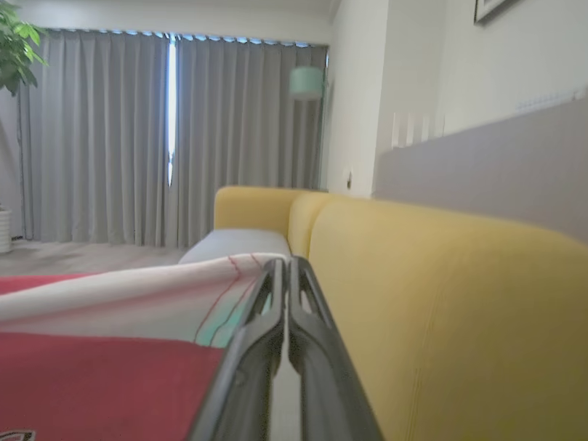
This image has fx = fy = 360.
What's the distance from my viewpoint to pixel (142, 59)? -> approx. 136.6 in
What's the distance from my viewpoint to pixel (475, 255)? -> approx. 17.8 in
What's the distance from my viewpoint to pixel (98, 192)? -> approx. 139.3 in
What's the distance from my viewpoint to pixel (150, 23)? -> approx. 133.3 in
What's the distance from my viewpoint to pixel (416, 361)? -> approx. 17.9 in
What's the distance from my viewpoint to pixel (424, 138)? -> approx. 66.0 in
